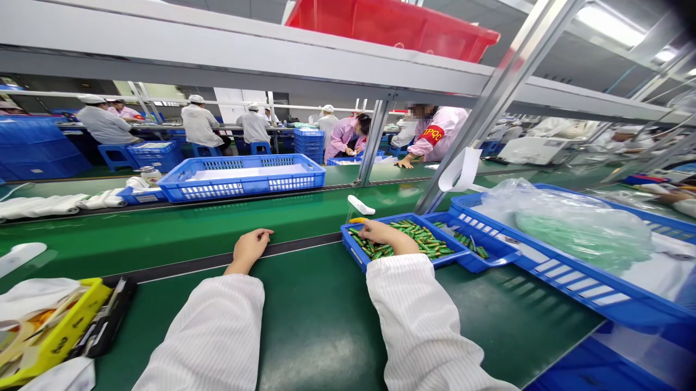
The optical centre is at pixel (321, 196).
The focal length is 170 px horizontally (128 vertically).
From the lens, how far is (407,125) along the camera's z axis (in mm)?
4154

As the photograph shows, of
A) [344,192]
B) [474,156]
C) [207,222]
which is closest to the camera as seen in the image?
[474,156]

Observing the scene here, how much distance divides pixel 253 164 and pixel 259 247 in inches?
30.32

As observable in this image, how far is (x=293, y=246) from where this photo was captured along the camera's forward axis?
1.454 ft

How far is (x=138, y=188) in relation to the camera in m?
0.605

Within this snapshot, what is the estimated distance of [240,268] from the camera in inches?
13.38

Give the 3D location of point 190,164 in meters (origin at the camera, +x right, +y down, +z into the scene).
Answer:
(-0.640, -0.205, 0.832)

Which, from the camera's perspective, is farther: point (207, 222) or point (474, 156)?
point (207, 222)

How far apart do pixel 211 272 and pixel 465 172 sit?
24.94 inches

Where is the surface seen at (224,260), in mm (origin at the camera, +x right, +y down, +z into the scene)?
(-228, 203, 400)

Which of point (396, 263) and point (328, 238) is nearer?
point (396, 263)

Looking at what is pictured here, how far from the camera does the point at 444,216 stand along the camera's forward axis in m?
0.552

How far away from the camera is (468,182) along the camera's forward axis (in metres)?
0.391

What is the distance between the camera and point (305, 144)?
2.973 metres

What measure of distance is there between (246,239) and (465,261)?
1.708 feet

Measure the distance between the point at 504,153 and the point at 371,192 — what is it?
5.186ft

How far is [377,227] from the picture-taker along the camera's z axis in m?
0.348

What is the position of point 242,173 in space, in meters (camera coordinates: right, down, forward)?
(-0.432, -0.162, 0.936)

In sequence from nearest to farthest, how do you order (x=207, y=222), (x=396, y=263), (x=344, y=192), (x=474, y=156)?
(x=396, y=263) < (x=474, y=156) < (x=207, y=222) < (x=344, y=192)

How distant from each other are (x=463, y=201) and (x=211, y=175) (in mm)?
1077

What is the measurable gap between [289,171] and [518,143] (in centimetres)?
229.1

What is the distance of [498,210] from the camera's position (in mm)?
579
